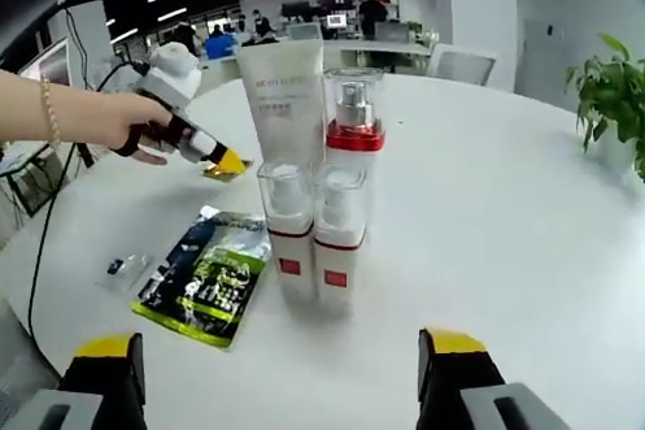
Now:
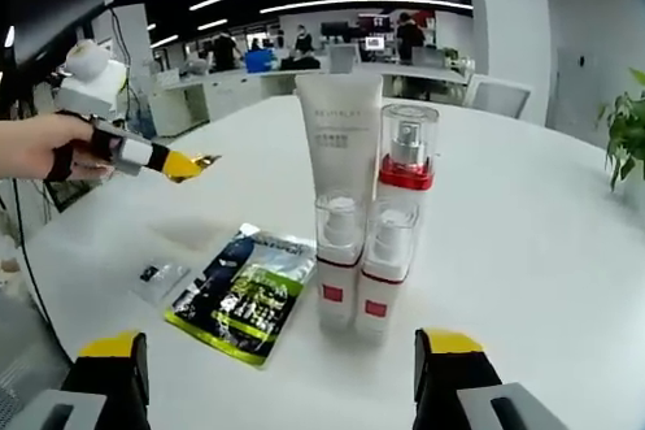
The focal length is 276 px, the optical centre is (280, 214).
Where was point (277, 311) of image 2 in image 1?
[240, 290]
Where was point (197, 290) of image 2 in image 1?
[162, 277]
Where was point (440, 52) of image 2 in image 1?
[404, 26]
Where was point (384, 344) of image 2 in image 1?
[350, 316]
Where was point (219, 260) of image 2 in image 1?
[182, 245]
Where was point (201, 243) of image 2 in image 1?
[164, 231]
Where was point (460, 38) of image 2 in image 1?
[424, 12]
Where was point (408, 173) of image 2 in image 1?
[356, 135]
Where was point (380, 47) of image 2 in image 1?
[343, 24]
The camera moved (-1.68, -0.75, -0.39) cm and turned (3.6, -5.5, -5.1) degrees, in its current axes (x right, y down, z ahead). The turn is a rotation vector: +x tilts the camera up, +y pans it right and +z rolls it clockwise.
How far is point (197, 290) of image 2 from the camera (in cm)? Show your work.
In image 1: (162, 277)
Lens distortion: too large to triangulate
Estimated depth ≈ 27.1 cm
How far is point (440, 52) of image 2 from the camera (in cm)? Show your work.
In image 1: (404, 26)
Lens distortion: too large to triangulate
Estimated depth ≈ 258.5 cm
